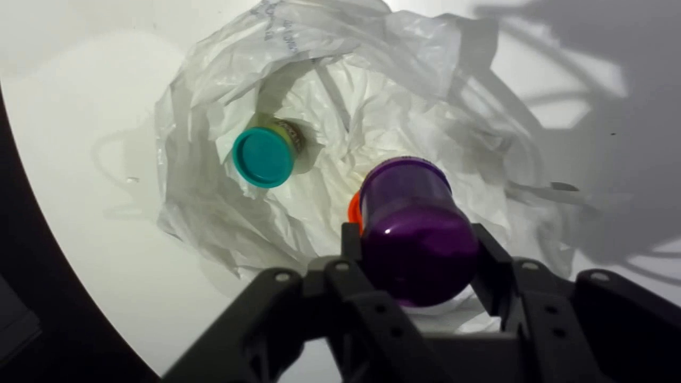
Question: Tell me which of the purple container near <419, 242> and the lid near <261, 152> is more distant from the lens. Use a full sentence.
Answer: Seen from the camera, of the purple container near <419, 242> and the lid near <261, 152> the further one is the lid.

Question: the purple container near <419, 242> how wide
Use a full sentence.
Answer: Side to side, the width of the purple container near <419, 242> is about 37 mm.

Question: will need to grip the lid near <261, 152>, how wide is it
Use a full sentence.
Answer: The estimated width of the lid near <261, 152> is 50 mm.

